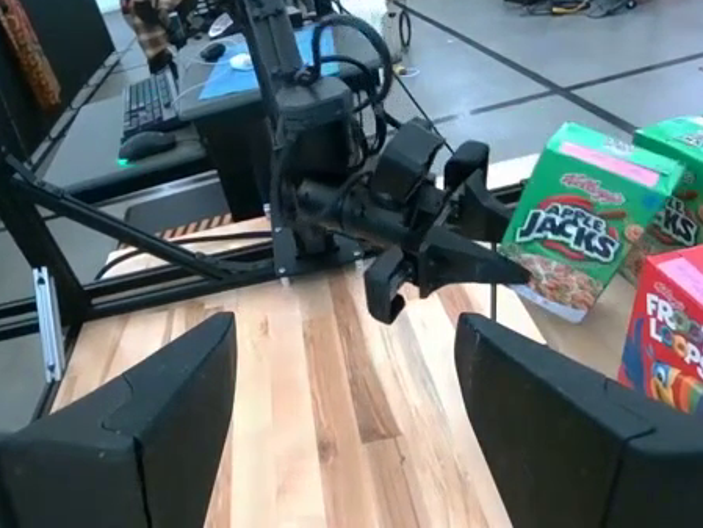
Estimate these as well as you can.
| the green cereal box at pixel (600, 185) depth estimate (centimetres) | 31.2 |
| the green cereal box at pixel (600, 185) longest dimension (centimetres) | 13.2 |
